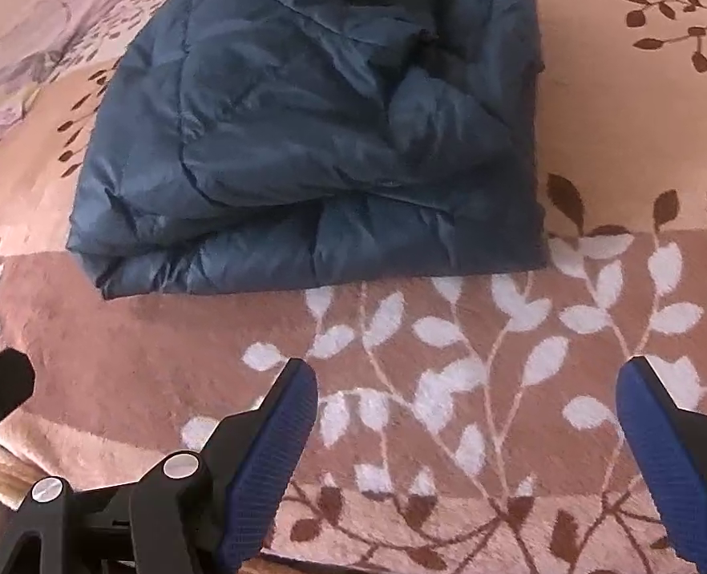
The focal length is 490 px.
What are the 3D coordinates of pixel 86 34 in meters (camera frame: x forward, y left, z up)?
(0.709, 0.505, 0.421)

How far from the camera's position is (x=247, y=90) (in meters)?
0.21

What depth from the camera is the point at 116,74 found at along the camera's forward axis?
28.2cm

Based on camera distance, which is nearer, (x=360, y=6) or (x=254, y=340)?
(x=360, y=6)

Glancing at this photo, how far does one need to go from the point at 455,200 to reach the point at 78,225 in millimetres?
216

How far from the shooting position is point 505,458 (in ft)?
0.68

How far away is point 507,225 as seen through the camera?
220 millimetres

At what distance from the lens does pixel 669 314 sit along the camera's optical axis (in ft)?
0.68

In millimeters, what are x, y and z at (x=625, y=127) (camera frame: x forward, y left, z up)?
(267, -169, 101)

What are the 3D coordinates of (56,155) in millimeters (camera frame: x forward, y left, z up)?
(475, 345, 135)

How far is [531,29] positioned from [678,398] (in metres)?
0.19

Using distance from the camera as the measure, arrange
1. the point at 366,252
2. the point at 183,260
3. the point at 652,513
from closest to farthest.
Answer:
the point at 652,513 < the point at 366,252 < the point at 183,260

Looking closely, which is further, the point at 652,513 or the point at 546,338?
the point at 546,338

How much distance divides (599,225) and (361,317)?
0.14 meters

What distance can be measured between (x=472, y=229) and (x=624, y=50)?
0.23 meters

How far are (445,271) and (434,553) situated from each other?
0.14m

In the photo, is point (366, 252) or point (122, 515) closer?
point (122, 515)

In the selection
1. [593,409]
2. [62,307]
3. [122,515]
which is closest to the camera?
[122,515]

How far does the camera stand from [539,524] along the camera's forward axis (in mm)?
187

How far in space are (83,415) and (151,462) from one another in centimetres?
7.0

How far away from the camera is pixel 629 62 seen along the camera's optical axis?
0.30m

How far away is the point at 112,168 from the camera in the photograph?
235 millimetres

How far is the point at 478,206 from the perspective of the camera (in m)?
0.22
